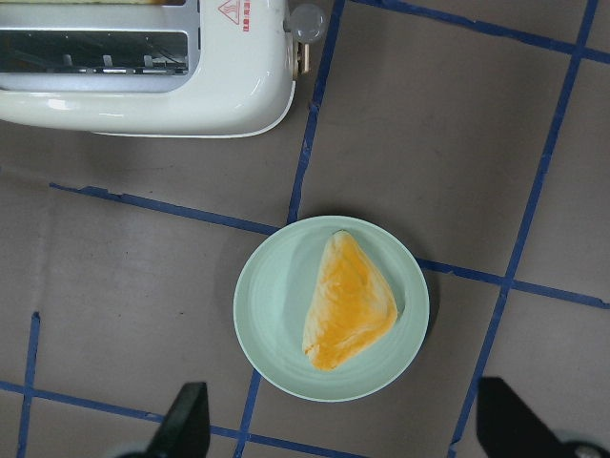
Input: you're the gripper. is the pale green plate at pixel <276, 315> less than 67 cm from your fingertips? Reply YES or NO.
Output: YES
